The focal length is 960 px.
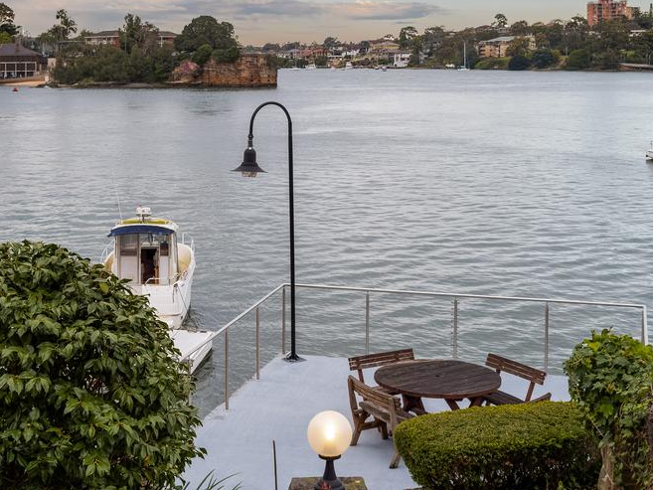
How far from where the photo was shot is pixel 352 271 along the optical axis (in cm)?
3027

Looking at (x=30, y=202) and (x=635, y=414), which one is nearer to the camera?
(x=635, y=414)

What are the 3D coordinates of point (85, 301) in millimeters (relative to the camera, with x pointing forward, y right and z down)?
(5157, -1316, 311)

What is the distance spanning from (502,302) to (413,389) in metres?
16.9

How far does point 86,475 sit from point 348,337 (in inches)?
758

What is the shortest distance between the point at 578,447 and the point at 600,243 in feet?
96.4

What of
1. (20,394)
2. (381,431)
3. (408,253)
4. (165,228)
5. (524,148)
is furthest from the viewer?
(524,148)

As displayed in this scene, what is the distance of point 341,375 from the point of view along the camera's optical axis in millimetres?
11905

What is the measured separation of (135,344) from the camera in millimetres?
5180

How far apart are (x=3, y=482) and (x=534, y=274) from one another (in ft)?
88.4

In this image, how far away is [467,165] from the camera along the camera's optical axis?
192ft

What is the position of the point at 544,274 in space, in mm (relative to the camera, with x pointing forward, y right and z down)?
(30561, 6712, 916)

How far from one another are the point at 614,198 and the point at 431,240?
14560mm

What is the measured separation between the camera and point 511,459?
24.8 ft

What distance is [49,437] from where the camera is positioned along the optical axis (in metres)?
4.82

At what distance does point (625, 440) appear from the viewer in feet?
21.9

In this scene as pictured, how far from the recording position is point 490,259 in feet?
106

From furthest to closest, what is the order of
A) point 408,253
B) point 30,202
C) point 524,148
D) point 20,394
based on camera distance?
point 524,148 > point 30,202 > point 408,253 > point 20,394

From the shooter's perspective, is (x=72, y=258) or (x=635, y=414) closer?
(x=72, y=258)

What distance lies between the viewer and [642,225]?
39630 mm

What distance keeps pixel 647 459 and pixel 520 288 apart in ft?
74.9

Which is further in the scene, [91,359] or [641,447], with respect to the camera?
[641,447]

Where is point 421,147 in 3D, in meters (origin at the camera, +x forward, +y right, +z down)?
(68.29, 6.65, -6.87)
